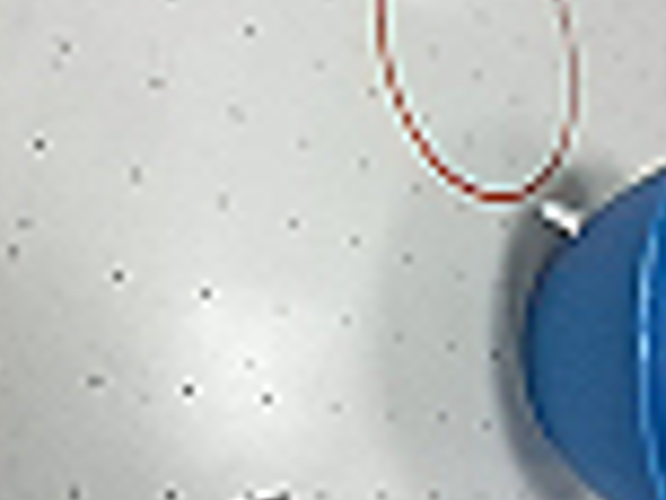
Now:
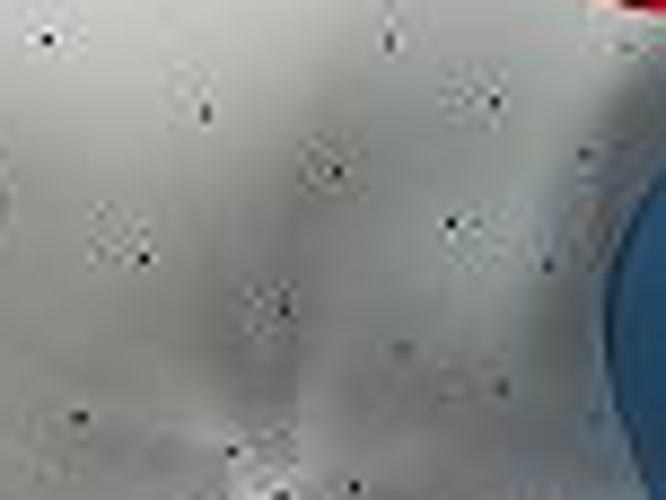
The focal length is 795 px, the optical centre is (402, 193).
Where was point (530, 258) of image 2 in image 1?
[486, 353]
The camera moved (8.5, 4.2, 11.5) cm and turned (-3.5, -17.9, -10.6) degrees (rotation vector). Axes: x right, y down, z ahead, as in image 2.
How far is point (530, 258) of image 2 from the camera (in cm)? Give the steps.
Same point in image 1: (486, 353)
Lens distortion: small
With the camera's turn undone = (486, 353) rotated by (3.5, 17.9, 10.6) degrees = (721, 351)
Disparity in x = 721 - 530 = 191 px
Pixels from centre = 721 - 402 = 319 px
Depth = (focal length * move right - pixels from centre * move ahead) / disparity = (795 * 8.5 - 319 * 11.5) / 191 = (6757.5 - 3668.5) / 191 = 3089 / 191 = 16.2 cm
